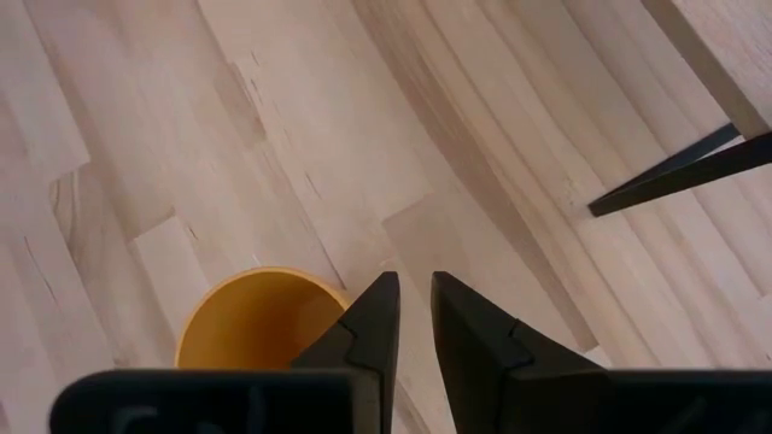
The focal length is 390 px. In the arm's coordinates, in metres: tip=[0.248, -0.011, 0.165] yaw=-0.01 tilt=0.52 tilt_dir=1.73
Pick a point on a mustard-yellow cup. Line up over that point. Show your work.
Mustard-yellow cup: pixel (261, 320)
Where the gripper would land: (420, 282)
Error right in the picture ≈ -0.096 m
Error up in the picture ≈ -0.023 m
Picture right, in the arm's axes = (cos(yaw), sin(yaw)) = (cos(-0.01), sin(-0.01)) = (1.000, -0.010)
Picture up, in the arm's axes = (-sin(yaw), cos(yaw)) = (0.010, 1.000)
Move = error right × picture right + error up × picture up = -0.096 × (1.000, -0.010) + (-0.023) × (0.010, 1.000) = (-0.096, -0.022) m
Target = tip + move = (0.248, -0.011) + (-0.096, -0.022) = (0.152, -0.033) m
Length of the move = √((-0.096)² + (-0.022)²) = 0.098 m
Lined up before the move (within 0.02 m)? 0.098 ≥ 0.02, so no
